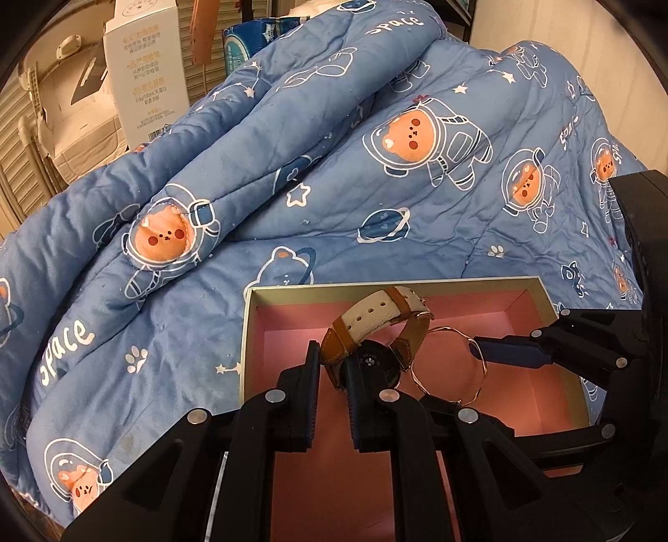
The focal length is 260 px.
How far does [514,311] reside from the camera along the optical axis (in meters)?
0.169

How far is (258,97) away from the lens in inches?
7.88

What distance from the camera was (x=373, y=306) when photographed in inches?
4.23

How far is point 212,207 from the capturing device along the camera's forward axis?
152 mm

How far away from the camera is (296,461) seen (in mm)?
113

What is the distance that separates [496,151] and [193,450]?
27.8 centimetres

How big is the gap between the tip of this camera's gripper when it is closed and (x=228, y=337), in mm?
67

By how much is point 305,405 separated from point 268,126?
167 millimetres

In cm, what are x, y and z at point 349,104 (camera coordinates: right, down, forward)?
(1.2, -13.6, 16.3)

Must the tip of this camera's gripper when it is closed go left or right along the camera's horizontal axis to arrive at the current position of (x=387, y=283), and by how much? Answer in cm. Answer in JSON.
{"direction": "right", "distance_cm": 2.8}

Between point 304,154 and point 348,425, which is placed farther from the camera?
point 304,154

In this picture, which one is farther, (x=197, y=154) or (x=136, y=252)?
(x=197, y=154)

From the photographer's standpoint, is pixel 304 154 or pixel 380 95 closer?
pixel 304 154

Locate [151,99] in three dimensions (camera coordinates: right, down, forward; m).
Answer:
(-0.264, -0.264, 0.227)

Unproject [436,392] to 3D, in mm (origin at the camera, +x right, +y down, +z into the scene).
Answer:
(65, 70, 142)

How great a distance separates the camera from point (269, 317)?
143mm

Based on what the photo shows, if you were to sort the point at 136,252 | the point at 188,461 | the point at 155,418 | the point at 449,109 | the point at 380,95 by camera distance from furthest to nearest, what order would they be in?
the point at 380,95, the point at 449,109, the point at 136,252, the point at 155,418, the point at 188,461

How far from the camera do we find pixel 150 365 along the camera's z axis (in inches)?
4.97

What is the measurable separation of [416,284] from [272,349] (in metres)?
0.093

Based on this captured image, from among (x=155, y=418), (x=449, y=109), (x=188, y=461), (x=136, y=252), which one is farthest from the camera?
(x=449, y=109)

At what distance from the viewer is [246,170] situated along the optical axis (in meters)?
0.153

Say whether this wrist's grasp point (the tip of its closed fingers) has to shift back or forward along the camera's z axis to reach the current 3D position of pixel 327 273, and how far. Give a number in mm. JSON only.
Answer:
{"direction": "forward", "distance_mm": 54}

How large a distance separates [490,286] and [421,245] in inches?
3.17

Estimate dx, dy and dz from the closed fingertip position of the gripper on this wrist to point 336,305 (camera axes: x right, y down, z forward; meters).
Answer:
(0.002, -0.021, 0.009)

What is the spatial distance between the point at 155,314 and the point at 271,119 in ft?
0.519

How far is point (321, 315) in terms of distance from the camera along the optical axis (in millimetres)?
147

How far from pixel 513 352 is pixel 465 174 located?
0.499 ft
